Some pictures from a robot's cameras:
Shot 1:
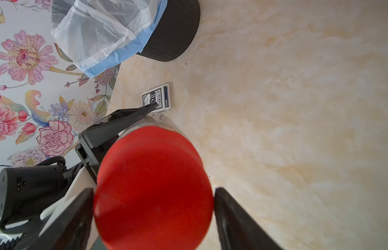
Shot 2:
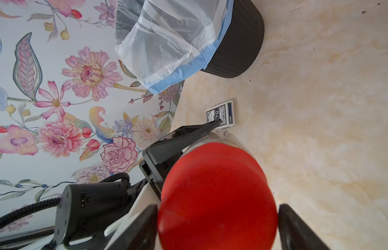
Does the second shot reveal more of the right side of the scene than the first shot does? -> no
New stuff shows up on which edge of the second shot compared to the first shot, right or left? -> left
